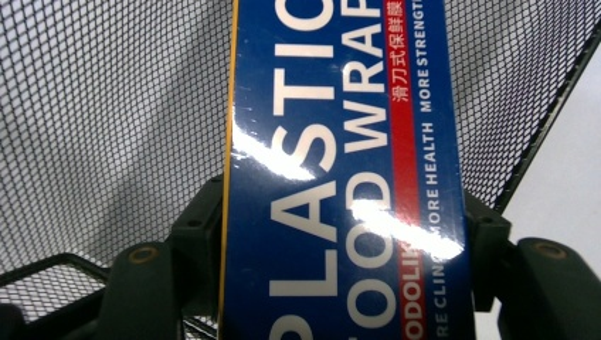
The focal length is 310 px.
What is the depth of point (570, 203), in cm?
17.1
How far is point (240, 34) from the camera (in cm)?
7.9
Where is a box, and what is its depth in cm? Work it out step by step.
Pixel: (347, 261)
Opposite edges: (227, 169), (458, 169)
Size in pixels = 458 − 227 = 231 px
Physical size ≈ 5.5 cm
Distance from the camera = focal length × physical size / size in pixels = 310 × 5.5 / 231 = 7.4 cm
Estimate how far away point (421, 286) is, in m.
0.068
